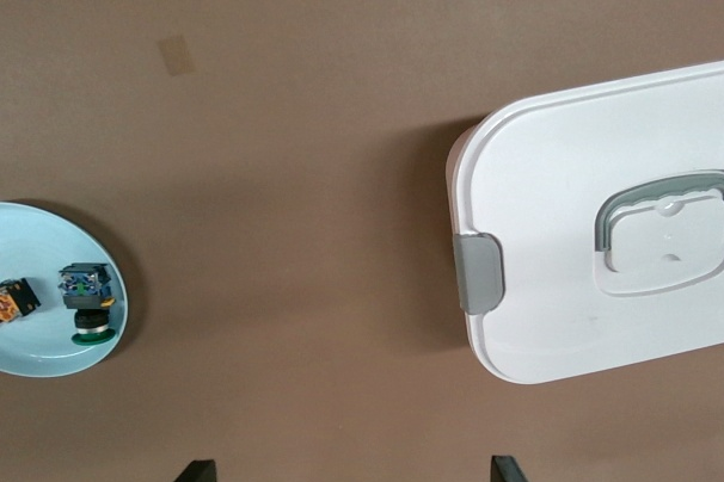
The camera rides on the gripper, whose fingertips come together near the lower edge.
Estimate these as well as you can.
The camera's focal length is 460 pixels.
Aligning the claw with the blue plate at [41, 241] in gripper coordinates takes 33 centimeters left and 9 centimeters up.
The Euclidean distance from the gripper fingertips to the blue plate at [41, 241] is 45 centimeters.
